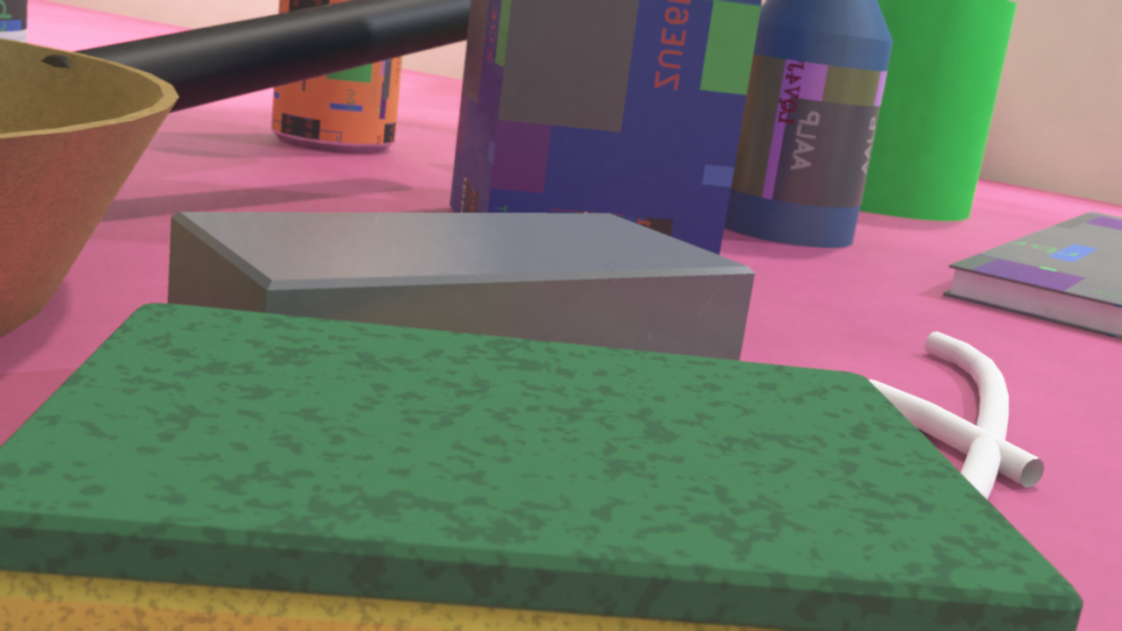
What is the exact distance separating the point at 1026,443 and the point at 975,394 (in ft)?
0.101

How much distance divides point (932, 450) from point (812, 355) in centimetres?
14.0

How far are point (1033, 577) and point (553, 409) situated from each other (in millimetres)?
59

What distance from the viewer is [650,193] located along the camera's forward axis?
0.353 m

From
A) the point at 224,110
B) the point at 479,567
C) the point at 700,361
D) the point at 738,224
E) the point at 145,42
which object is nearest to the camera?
the point at 479,567

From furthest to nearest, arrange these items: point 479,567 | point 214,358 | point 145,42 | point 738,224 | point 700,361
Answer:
point 738,224 > point 145,42 > point 700,361 > point 214,358 > point 479,567

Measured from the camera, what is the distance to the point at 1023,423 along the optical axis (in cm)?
26.0

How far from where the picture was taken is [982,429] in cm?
23.3

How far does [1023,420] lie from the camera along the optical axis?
26.3 cm

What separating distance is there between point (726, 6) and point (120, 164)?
7.20 inches

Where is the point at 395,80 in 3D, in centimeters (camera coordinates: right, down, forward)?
(-7.0, -10.0, 50.6)

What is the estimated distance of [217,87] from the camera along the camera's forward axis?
35.0 cm

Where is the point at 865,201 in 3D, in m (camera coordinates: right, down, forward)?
(0.135, -0.051, 0.527)

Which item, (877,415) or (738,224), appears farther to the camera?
(738,224)

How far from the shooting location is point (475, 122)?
37.3 centimetres

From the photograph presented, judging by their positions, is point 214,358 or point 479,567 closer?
point 479,567

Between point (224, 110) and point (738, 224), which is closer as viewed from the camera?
point (738, 224)

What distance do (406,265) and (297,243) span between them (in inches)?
0.79

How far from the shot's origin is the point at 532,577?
0.111 metres

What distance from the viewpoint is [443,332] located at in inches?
6.90

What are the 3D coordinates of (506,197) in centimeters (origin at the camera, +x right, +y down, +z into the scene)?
(-1.6, -3.4, 34.4)

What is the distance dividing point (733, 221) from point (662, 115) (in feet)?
0.331

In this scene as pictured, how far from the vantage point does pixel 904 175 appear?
0.521 metres
